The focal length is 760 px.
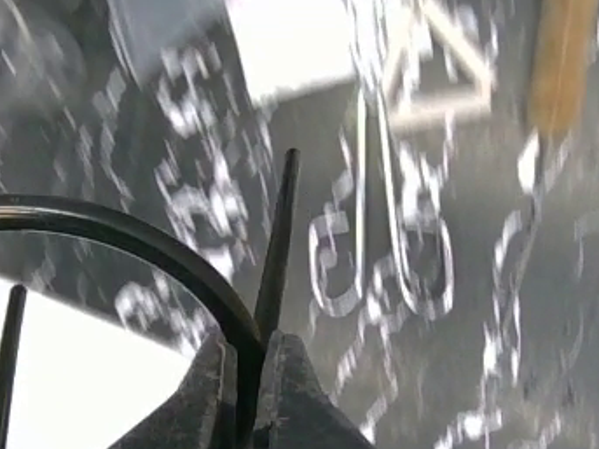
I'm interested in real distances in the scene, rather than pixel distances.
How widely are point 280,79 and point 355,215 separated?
8.1 centimetres

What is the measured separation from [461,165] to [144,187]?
172 mm

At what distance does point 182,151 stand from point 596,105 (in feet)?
0.704

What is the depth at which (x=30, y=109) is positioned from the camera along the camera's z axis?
42.8cm

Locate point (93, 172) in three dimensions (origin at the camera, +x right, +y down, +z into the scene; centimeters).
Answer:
(-11.6, -2.9, 42.5)

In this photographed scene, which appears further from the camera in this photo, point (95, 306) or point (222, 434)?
point (95, 306)

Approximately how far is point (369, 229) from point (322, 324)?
2.25 inches

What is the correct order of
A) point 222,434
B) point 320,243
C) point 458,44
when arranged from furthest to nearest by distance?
point 320,243 → point 458,44 → point 222,434

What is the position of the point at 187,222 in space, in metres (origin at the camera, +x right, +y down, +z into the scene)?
(-0.062, -0.001, 0.417)

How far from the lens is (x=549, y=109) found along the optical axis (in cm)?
36.5

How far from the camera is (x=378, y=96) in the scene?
1.270 ft

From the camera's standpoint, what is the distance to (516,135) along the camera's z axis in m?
0.385

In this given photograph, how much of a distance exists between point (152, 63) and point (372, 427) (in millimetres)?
231

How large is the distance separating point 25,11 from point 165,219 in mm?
140

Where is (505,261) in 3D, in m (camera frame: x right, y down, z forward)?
(0.106, 0.019, 0.390)

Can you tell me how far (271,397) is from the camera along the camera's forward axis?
10.4 cm

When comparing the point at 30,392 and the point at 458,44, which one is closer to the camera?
the point at 458,44

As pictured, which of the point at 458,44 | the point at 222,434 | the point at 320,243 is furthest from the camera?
the point at 320,243

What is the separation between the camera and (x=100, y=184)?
424 millimetres

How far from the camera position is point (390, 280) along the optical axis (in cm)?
40.1

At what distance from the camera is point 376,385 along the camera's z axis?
0.406m

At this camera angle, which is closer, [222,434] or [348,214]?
[222,434]

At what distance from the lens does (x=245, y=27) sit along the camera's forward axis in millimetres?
400
